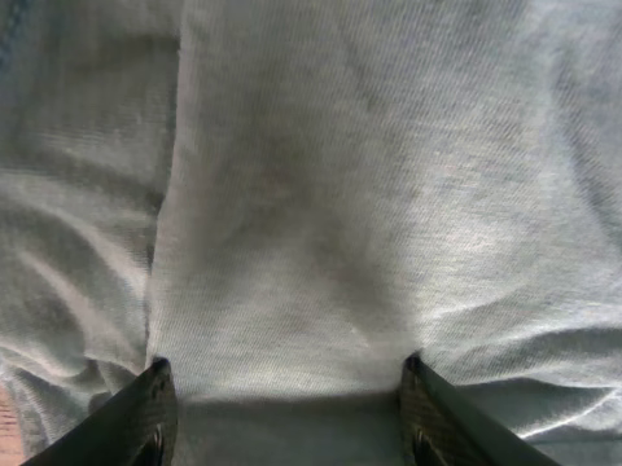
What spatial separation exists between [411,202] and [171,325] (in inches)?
1.89

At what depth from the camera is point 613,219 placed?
0.227 feet

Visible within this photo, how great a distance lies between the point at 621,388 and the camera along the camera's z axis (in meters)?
0.09

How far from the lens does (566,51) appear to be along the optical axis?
6.0cm

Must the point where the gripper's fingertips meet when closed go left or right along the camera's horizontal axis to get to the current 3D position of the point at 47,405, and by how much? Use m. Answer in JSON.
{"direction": "left", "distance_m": 0.052}

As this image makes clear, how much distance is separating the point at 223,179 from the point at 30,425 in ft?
0.25

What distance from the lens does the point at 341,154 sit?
0.06 metres

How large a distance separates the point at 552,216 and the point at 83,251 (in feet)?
0.25

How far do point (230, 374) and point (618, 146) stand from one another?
78 mm

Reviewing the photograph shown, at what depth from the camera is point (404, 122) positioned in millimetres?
62

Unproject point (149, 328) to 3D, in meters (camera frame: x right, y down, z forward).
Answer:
(-0.030, 0.018, 0.077)

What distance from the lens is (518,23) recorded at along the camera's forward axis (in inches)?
2.26

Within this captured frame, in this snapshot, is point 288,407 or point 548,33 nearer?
point 548,33

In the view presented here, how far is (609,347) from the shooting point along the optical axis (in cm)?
8.3

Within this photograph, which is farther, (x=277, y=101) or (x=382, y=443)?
(x=382, y=443)

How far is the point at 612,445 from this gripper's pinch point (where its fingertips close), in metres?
0.07

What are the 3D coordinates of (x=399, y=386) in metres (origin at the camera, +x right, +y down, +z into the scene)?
(0.019, 0.033, 0.091)

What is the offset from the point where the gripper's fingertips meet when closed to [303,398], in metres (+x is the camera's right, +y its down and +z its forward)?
(0.004, 0.001, -0.006)

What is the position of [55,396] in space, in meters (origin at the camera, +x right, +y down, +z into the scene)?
(-0.055, 0.035, 0.088)

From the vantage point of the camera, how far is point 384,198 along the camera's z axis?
0.07 meters

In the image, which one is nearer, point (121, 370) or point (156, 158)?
point (156, 158)

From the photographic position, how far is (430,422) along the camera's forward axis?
76mm

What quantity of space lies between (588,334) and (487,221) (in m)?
0.04

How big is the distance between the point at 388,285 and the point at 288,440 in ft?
0.14
